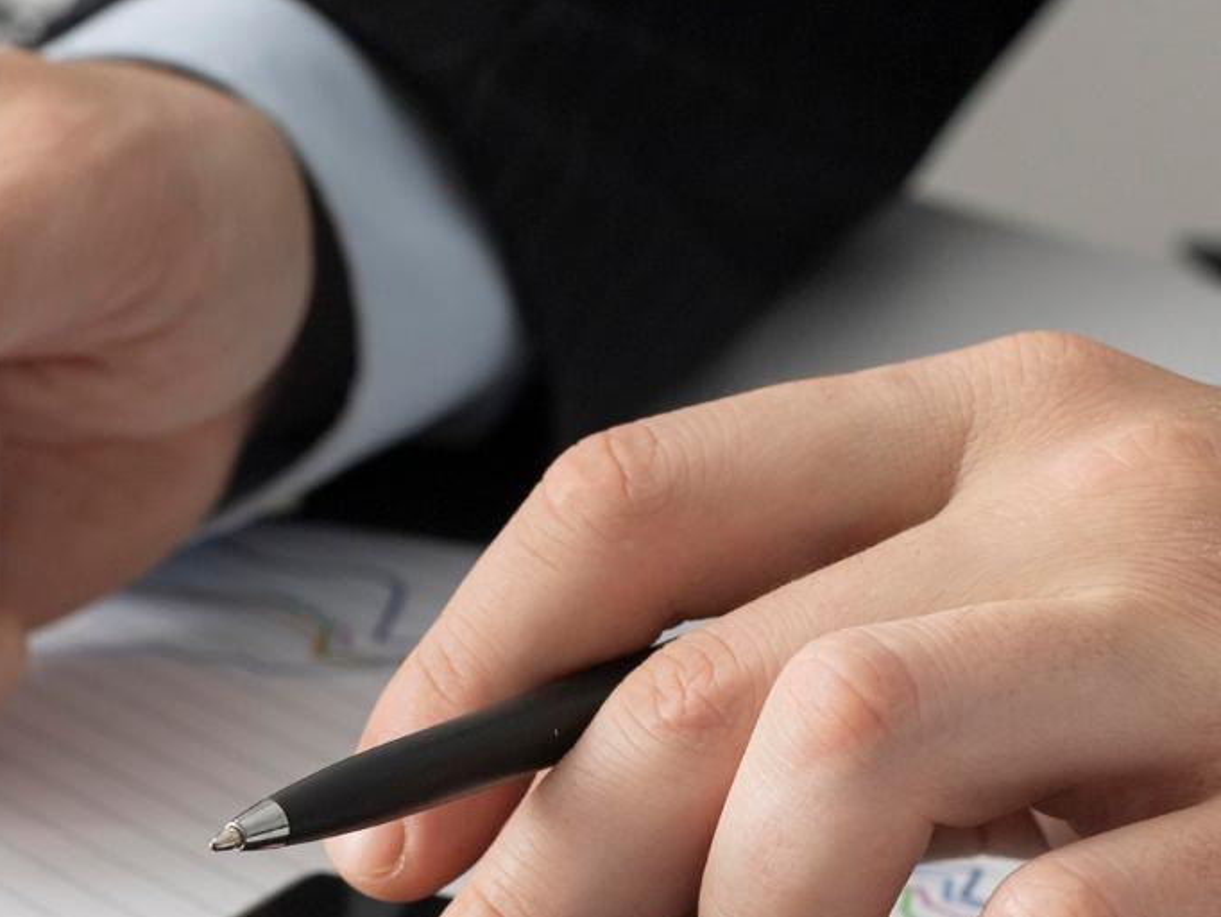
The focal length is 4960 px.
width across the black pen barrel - 0.9 centimeters.
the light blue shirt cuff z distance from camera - 80.6 centimeters.
